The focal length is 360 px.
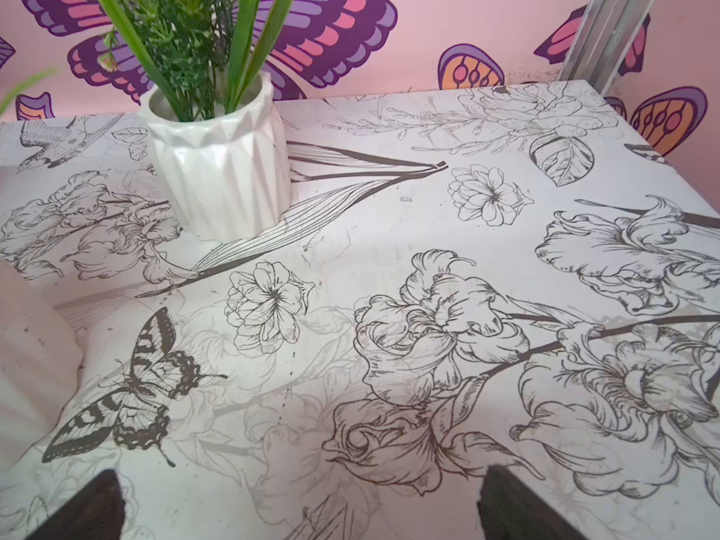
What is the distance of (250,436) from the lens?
0.548ft

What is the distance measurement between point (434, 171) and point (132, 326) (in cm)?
24.5

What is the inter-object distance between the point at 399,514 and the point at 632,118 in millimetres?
387

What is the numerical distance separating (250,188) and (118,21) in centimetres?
10.0

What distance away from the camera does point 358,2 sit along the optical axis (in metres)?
0.368

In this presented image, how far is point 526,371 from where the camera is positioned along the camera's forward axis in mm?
201

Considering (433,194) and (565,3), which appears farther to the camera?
(565,3)

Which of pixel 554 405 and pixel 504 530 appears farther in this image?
pixel 554 405

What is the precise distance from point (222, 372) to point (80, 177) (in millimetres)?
244

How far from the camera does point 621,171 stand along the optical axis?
0.314m

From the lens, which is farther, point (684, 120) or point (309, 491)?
point (684, 120)

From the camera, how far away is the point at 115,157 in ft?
1.029

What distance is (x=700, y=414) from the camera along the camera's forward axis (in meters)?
0.194

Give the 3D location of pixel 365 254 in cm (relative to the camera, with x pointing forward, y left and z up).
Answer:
(24.7, -0.1, 0.9)

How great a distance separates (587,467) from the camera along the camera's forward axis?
174 mm

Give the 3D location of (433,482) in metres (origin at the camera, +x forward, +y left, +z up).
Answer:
(0.163, -0.030, -0.086)

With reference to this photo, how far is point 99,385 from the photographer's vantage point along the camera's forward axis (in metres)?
0.176

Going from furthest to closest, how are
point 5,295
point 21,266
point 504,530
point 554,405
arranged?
point 21,266, point 554,405, point 5,295, point 504,530

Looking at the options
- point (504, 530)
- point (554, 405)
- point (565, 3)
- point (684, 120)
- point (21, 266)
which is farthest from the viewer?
point (565, 3)

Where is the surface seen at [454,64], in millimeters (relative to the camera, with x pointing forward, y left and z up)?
(421, -96, 204)

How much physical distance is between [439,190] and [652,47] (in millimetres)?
219

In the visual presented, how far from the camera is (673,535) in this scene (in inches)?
6.35

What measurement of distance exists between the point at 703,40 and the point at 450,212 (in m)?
0.214
